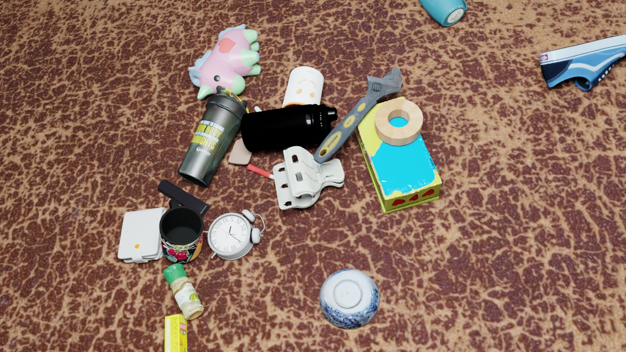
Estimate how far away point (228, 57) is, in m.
1.037
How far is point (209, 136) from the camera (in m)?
0.959
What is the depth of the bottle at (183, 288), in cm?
88.1
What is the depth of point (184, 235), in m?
0.858
